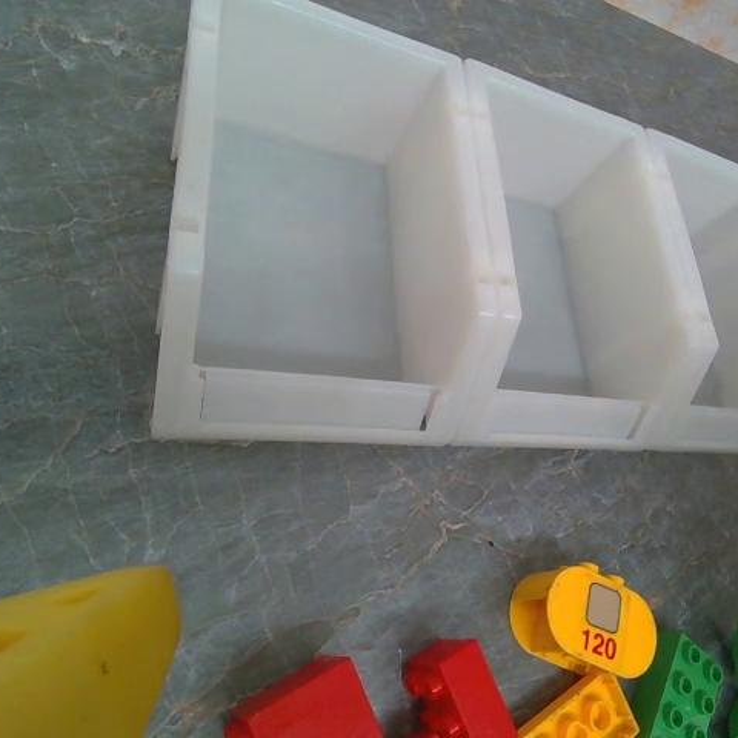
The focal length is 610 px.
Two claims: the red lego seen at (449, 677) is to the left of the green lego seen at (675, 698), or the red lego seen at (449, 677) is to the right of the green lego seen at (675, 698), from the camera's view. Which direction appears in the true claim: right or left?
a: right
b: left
b

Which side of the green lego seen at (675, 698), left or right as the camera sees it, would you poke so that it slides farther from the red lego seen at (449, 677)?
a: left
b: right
a

